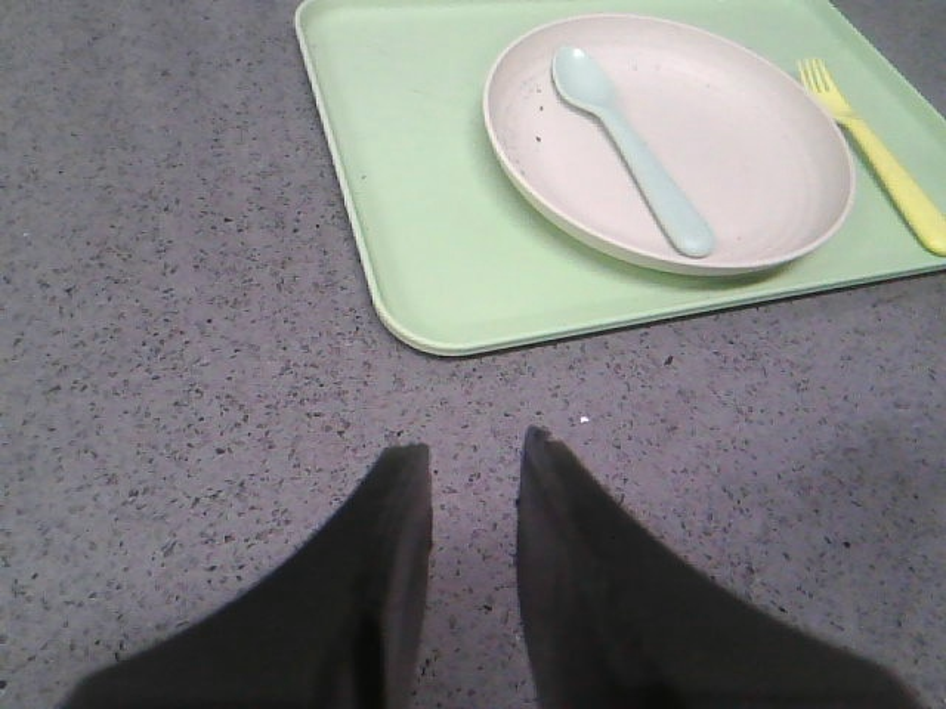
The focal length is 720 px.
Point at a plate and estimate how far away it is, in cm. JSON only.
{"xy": [754, 151], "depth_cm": 41.5}
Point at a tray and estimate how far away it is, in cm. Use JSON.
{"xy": [470, 273], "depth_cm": 34.0}
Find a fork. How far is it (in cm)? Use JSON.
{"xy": [924, 217], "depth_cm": 39.8}
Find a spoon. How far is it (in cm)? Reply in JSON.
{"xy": [583, 84], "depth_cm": 41.9}
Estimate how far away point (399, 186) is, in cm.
36.7
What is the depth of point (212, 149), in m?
0.36
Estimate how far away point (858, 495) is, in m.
0.30
